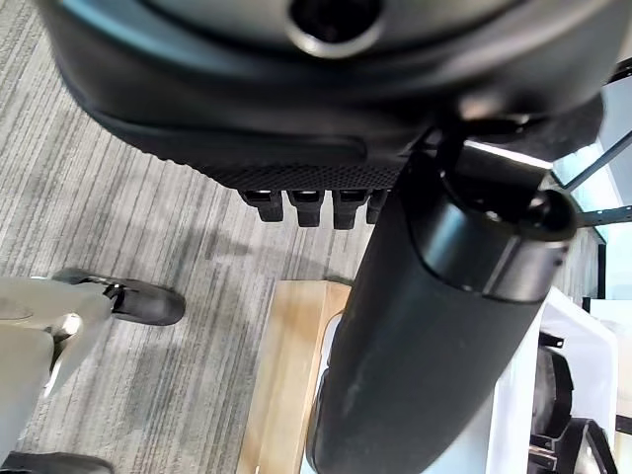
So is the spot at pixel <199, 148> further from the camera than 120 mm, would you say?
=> no
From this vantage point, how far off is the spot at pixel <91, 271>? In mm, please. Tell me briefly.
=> The spot at pixel <91, 271> sits 468 mm from the camera.
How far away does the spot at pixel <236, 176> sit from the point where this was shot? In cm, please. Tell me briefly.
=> The estimated depth of the spot at pixel <236, 176> from the camera is 9.4 cm.
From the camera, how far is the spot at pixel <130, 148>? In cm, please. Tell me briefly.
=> The distance from the camera to the spot at pixel <130, 148> is 50.6 cm.
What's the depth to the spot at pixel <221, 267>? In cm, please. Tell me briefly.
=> Seen from the camera, the spot at pixel <221, 267> lies at a depth of 57.8 cm.
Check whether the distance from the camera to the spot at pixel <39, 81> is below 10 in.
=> no
